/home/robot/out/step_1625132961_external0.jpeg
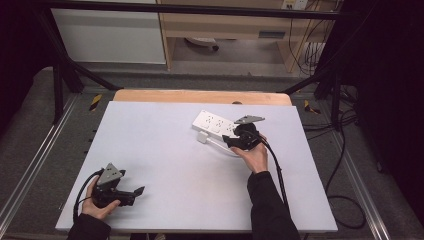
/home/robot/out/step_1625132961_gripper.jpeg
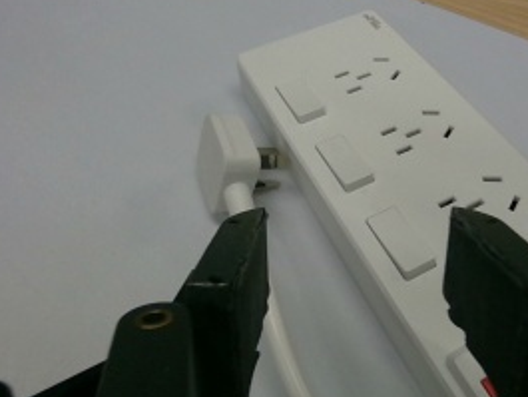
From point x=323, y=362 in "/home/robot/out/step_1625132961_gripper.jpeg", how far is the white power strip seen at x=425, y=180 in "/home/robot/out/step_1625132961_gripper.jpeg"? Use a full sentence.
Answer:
The Euclidean distance from point x=323, y=362 in "/home/robot/out/step_1625132961_gripper.jpeg" to the white power strip seen at x=425, y=180 in "/home/robot/out/step_1625132961_gripper.jpeg" measures 84 millimetres.
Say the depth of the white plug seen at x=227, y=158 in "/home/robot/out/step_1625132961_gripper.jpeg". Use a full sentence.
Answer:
The estimated depth of the white plug seen at x=227, y=158 in "/home/robot/out/step_1625132961_gripper.jpeg" from the camera is 181 millimetres.
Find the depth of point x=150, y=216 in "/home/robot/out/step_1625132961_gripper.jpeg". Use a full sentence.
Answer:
Point x=150, y=216 in "/home/robot/out/step_1625132961_gripper.jpeg" sits 216 millimetres from the camera.
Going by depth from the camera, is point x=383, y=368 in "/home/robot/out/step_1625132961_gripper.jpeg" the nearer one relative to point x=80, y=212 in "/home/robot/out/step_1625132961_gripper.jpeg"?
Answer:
yes
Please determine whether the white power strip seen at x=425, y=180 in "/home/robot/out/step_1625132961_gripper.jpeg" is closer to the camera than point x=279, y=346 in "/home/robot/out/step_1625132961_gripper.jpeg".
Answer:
no
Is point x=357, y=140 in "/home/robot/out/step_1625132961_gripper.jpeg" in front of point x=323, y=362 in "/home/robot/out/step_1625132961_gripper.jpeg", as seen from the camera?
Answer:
no
